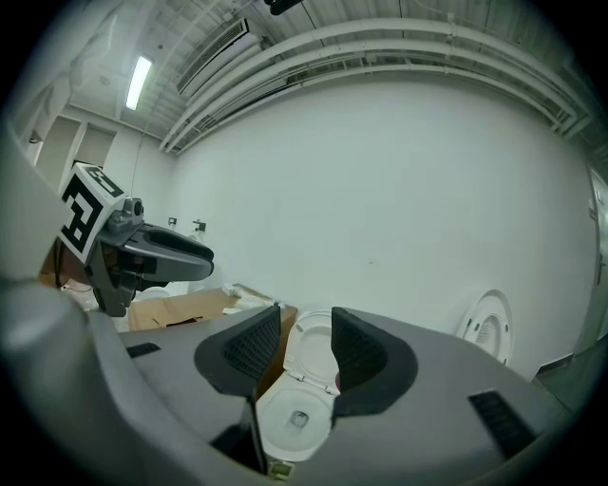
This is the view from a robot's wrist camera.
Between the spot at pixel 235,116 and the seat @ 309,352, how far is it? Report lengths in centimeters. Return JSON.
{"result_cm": 241.4}
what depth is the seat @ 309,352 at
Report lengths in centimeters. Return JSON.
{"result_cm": 60.7}
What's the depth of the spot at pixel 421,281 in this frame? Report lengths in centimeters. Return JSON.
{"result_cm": 62.8}
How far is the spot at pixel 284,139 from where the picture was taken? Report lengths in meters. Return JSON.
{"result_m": 1.076}
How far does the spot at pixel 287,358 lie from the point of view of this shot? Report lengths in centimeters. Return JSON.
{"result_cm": 64.2}
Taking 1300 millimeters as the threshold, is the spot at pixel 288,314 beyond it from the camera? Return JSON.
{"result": false}
